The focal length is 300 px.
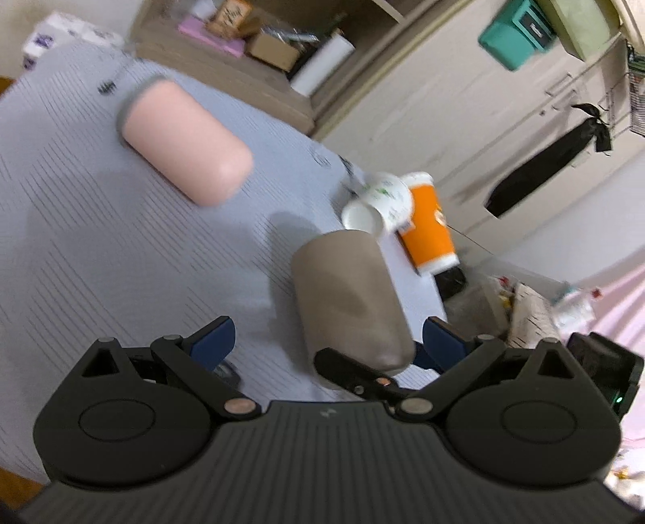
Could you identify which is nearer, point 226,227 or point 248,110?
point 226,227

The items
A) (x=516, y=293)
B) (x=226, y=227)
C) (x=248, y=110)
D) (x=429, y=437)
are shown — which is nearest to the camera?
(x=429, y=437)

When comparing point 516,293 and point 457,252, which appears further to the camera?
point 457,252

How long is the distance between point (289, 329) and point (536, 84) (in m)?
0.787

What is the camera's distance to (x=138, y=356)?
7.9 cm

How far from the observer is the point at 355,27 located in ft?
2.001

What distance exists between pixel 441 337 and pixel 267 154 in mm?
270

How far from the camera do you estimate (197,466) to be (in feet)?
0.128

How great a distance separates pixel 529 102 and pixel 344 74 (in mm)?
483

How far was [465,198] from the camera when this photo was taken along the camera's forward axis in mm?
895

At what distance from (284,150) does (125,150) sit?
190 mm

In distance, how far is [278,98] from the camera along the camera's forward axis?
59.9 cm

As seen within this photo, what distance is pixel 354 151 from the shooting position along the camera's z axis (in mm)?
702

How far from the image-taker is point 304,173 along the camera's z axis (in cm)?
34.7

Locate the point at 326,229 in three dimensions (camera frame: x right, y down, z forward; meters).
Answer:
(0.000, -0.019, 0.320)

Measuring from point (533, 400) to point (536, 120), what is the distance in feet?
2.862

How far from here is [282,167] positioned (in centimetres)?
32.4

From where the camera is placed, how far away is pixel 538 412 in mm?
47

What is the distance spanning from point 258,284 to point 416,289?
0.788 feet

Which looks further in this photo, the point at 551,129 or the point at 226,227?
the point at 551,129

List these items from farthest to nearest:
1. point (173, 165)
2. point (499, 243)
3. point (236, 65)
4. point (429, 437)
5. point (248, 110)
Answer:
1. point (499, 243)
2. point (236, 65)
3. point (248, 110)
4. point (173, 165)
5. point (429, 437)

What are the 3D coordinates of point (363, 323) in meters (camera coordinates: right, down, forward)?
(0.022, 0.045, 0.174)

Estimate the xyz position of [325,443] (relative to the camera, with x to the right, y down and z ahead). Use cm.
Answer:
(0.0, 3.8, 4.9)
